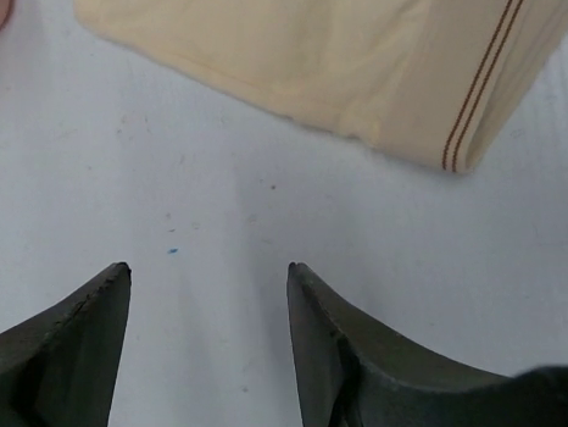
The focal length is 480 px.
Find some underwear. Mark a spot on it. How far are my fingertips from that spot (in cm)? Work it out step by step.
Where the fingertips would meet: pixel (210, 271), depth: about 14.8 cm
Underwear: pixel (327, 18), depth: about 20.8 cm
Ahead = object depth - fingertip depth = 20.8 - 14.8 = 6.0 cm
Right of the fingertips: about 4.8 cm
Down from the fingertips: about -10.1 cm
Distance = sqrt(ahead^2 + right^2 + down^2) = sqrt(6.0^2 + 4.8^2 + (-10.1)^2) = 12.7 cm
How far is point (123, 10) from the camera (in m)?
0.24
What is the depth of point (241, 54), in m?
0.22
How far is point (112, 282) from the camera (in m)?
0.12
